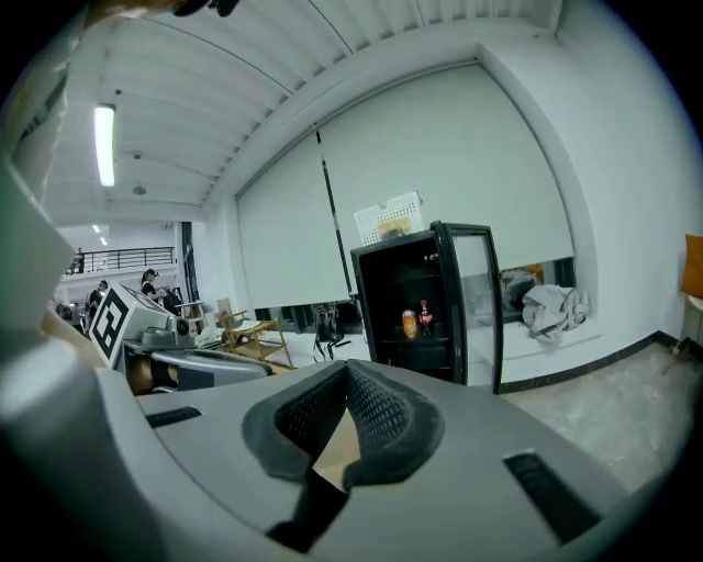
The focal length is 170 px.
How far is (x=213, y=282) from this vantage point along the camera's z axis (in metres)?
2.543

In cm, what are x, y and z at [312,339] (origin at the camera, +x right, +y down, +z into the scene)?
(-37.6, 67.4, 167.1)

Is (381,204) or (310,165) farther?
(310,165)

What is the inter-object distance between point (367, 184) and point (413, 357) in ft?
4.238

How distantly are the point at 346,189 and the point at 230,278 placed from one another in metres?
2.061

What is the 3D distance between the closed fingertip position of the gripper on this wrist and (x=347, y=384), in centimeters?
2.2

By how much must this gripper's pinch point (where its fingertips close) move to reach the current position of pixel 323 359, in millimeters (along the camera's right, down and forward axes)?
(-212, 690, 1271)

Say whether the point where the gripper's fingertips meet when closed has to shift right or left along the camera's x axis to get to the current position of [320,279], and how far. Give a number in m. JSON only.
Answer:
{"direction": "left", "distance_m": 0.261}

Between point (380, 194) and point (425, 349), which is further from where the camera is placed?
point (380, 194)

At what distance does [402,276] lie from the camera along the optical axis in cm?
72.4

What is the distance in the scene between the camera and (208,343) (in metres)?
1.742

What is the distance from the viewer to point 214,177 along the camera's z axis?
78.46 inches

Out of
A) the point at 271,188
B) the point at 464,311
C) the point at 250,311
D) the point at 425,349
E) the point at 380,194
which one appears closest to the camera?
the point at 464,311

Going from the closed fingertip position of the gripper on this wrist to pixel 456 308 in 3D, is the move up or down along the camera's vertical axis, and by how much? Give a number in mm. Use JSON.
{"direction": "down", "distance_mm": 61}

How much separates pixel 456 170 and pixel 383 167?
549mm

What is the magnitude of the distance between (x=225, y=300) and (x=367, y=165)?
8.880 ft

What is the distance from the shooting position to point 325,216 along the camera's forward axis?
148.2cm

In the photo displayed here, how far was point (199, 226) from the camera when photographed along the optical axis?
111.33 inches

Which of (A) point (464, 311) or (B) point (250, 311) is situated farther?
(B) point (250, 311)

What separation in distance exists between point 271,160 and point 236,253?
1404 mm

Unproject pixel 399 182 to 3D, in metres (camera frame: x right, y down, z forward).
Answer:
(0.387, -0.707, 1.139)

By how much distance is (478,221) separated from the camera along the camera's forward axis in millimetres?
908

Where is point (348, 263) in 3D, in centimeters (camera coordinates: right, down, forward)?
(0.4, -10.2, 141.9)

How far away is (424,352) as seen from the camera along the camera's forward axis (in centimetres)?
84.9

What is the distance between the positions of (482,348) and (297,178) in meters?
2.112

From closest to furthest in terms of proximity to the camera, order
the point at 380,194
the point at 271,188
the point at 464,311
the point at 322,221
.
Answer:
1. the point at 464,311
2. the point at 380,194
3. the point at 322,221
4. the point at 271,188

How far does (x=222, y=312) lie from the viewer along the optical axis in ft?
7.786
